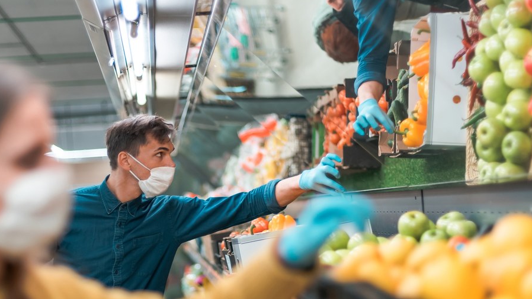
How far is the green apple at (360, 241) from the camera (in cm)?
251.2
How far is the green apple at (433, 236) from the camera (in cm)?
212.5
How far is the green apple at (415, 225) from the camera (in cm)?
228.3
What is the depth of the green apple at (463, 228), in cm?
210.4
